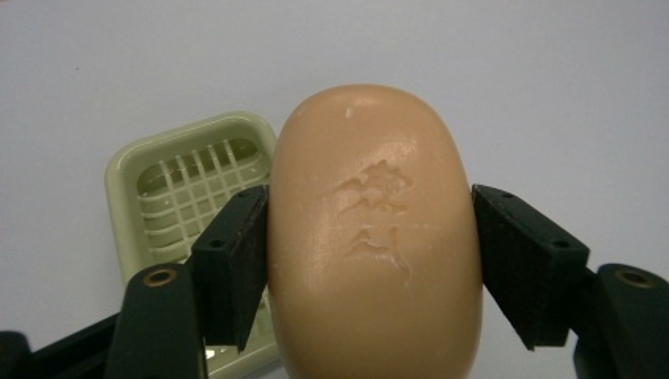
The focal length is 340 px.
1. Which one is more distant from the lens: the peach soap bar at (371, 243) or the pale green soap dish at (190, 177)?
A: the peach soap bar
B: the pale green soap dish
B: the pale green soap dish
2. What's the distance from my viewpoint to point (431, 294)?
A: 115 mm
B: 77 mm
B: 77 mm
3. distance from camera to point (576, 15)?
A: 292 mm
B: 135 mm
A: 292 mm
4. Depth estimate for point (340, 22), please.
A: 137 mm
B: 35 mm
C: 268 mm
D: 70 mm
C: 268 mm
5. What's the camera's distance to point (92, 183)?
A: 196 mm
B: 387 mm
A: 196 mm
